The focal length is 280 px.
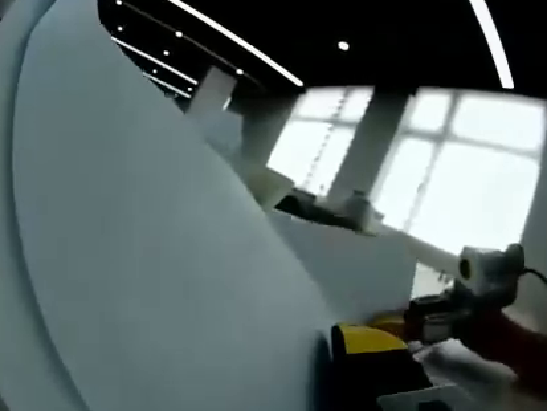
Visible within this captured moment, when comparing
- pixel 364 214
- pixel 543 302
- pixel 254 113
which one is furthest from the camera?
pixel 254 113

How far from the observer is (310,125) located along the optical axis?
4312 mm

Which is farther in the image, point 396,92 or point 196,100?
point 196,100

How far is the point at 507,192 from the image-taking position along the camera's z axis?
1.761 meters

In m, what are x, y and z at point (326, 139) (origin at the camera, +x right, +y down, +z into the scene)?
(0.751, -0.942, 3.889)

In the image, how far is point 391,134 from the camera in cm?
300.9

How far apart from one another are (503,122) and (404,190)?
128.4cm

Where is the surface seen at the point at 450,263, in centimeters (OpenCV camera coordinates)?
(151.3, 52.0, 203.0)

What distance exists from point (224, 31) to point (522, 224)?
428.6 centimetres

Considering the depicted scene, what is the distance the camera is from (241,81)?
5954 mm

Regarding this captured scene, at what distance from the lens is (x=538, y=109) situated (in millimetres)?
1617

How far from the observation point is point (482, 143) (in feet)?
6.782

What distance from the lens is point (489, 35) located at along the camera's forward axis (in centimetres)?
131.5

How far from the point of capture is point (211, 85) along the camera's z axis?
17.731ft

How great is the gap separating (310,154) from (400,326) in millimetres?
3925

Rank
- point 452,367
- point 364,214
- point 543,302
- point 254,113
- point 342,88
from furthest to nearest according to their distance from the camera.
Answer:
point 254,113 > point 342,88 > point 364,214 > point 543,302 > point 452,367

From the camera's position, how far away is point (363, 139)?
10.933 feet

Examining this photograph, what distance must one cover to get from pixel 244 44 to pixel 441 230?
3.614 metres

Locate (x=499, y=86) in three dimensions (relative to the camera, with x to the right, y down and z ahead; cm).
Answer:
(232.0, -124.6, 200.5)

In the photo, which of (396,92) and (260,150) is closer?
(396,92)

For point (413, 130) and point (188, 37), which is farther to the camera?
point (188, 37)

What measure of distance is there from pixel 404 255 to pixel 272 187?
63.8 cm

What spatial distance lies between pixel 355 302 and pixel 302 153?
13.239 ft
